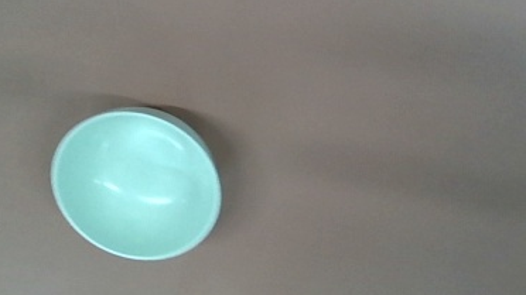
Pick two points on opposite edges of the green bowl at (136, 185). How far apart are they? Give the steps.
Real size ≈ 13.8 cm
Edges: (51, 183), (219, 183)
Size in the image = 219 − 51 = 168 px
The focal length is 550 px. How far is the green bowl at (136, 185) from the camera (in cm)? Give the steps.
Distance = focal length × real size / size in the image = 550 × 13.8 / 168 = 45.2 cm
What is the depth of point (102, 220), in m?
0.476
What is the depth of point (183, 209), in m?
0.482
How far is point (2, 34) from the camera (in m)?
0.450
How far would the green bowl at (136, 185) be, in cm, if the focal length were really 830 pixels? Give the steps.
Distance = focal length × real size / size in the image = 830 × 13.8 / 168 = 68.2 cm
